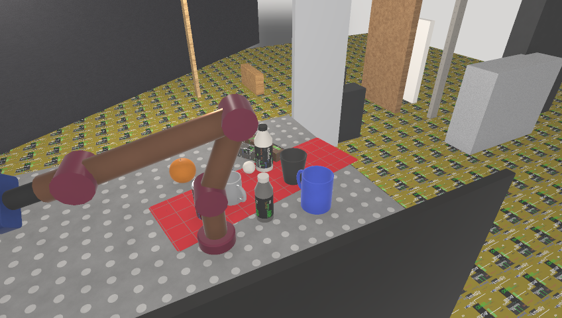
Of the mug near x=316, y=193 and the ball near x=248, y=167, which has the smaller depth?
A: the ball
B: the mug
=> B
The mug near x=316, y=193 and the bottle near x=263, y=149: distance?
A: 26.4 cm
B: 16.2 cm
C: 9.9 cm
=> A
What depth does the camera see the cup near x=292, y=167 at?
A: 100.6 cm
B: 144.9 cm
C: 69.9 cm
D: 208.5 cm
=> A
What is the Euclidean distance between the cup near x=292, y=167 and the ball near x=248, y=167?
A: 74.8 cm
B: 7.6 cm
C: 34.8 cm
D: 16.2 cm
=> D
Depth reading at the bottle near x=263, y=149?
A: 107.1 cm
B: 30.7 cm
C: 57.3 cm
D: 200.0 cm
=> A
